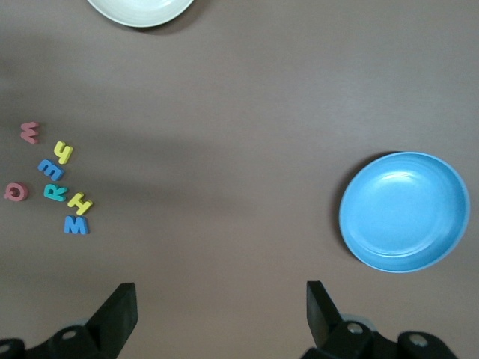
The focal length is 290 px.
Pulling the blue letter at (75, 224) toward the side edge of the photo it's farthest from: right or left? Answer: right
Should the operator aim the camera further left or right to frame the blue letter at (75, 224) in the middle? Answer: left
